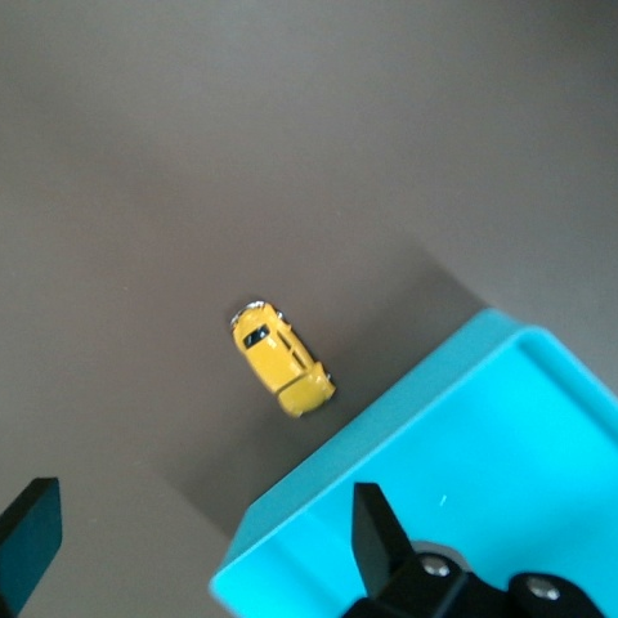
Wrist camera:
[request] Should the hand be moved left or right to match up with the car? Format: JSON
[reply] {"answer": "right"}
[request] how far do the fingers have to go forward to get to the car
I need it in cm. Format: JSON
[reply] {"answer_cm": 25}
